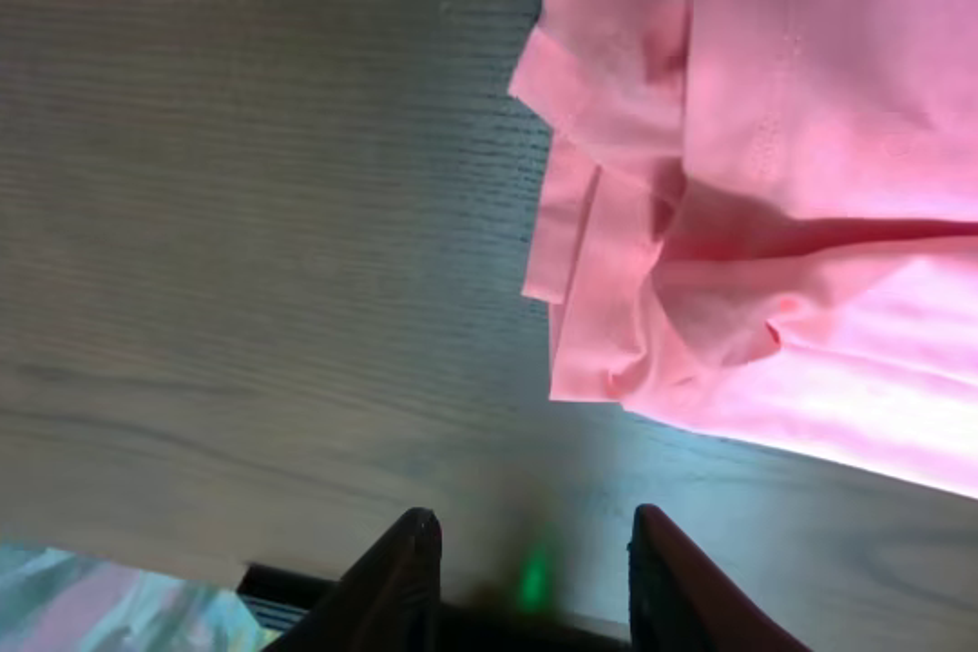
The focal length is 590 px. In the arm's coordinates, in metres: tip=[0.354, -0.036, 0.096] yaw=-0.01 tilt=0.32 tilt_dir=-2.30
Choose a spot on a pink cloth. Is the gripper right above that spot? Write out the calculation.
Pink cloth: pixel (812, 261)
Spot straight below the gripper: (591, 231)
Gap right in the image ≈ 0.058 m
Gap up in the image ≈ 0.004 m
Image right, in the arm's axes = (cos(yaw), sin(yaw)) = (cos(-0.01), sin(-0.01)) = (1.000, -0.010)
Image up, in the arm's axes = (-sin(yaw), cos(yaw)) = (0.010, 1.000)
Move = gap right × image right + gap up × image up = 0.058 × (1.000, -0.010) + 0.004 × (0.010, 1.000) = (0.058, 0.003) m
Target = tip + move = (0.354, -0.036) + (0.058, 0.003) = (0.412, -0.033) m
Length of the move = √(0.058² + 0.003²) = 0.058 m
Lined up (within 0.02 m)? 0.058 ≥ 0.02, so no
